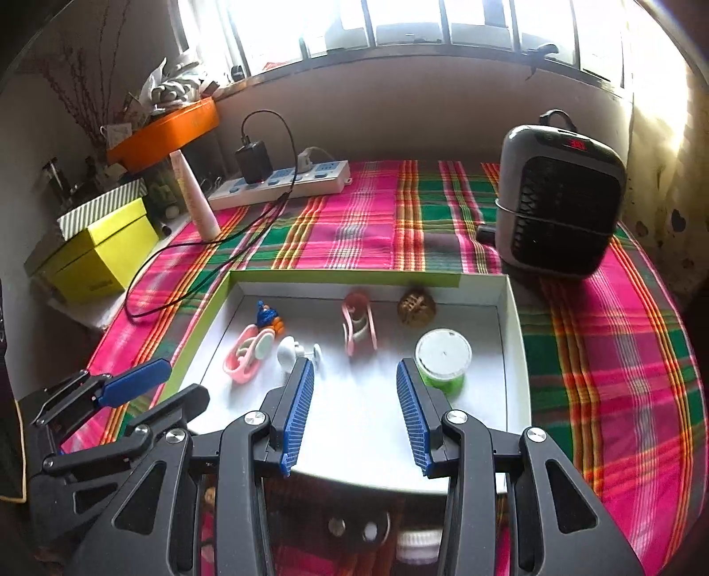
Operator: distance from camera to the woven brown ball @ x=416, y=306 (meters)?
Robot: From the viewpoint of this photo, the woven brown ball @ x=416, y=306 is 0.187m away.
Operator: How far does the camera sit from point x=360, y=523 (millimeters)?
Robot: Point x=360, y=523 is at a depth of 104mm.
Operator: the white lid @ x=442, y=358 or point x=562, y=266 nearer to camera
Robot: Out of the white lid @ x=442, y=358 and point x=562, y=266, closest to the camera is the white lid @ x=442, y=358.
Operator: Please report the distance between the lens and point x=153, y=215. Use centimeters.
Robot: Seen from the camera, point x=153, y=215 lies at a depth of 45.2cm.
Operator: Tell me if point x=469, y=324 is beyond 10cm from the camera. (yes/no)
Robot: Yes
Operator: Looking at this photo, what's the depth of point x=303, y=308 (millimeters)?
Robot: Measured from the camera, point x=303, y=308 is 236mm away.
